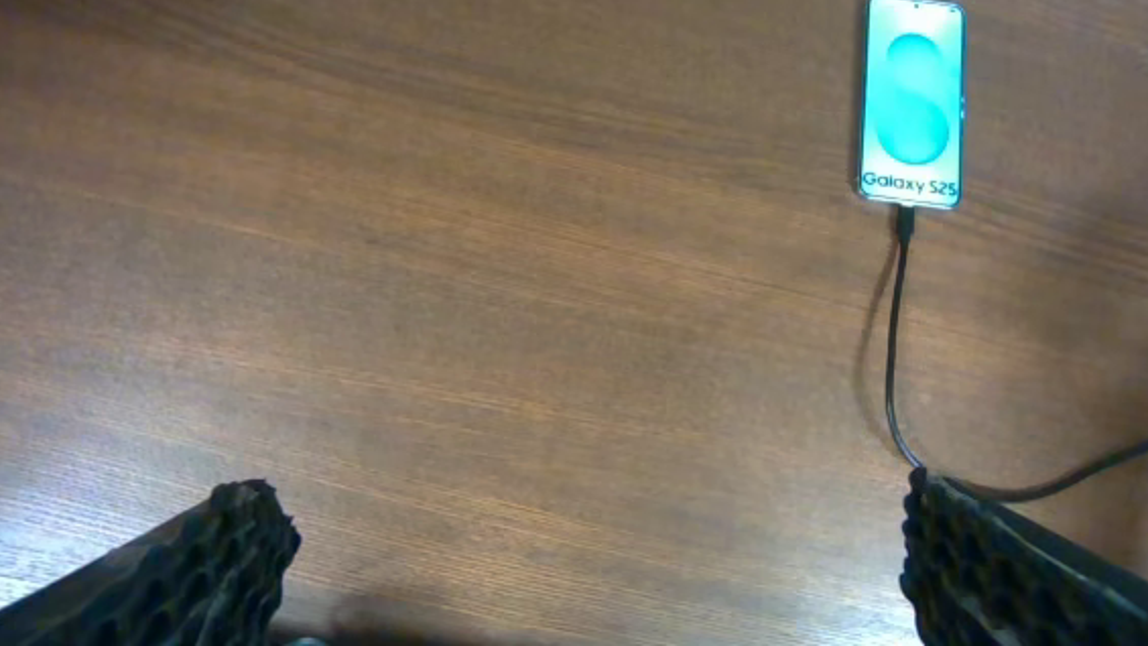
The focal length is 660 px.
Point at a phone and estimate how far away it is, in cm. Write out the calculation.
Location: (915, 100)
Opposite edges: (865, 97), (964, 103)
Apparent span = √((964 − 865)² + (103 − 97)²) = 99 px
Physical span ≈ 7.0 cm
Distance = focal length × physical span / apparent span = 660 × 7.0 / 99 = 46.7 cm
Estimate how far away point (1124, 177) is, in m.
0.459
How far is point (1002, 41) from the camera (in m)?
0.464
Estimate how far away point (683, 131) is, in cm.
42.9
